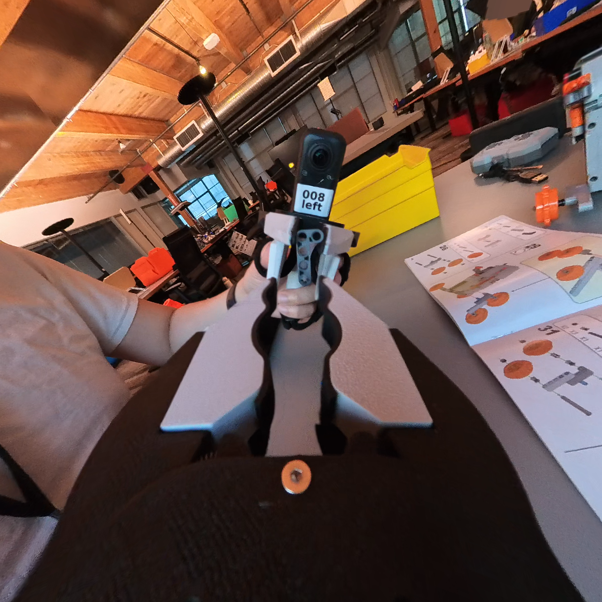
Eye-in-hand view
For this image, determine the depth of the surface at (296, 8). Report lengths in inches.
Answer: About 188.5 inches.
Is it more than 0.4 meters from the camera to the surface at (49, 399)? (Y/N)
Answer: N.
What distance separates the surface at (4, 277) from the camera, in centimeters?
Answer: About 28.8 centimeters.
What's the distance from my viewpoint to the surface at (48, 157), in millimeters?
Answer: About 4407 millimeters.
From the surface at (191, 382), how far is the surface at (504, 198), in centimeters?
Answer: About 44.4 centimeters.
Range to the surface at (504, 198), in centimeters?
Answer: About 34.6 centimeters.
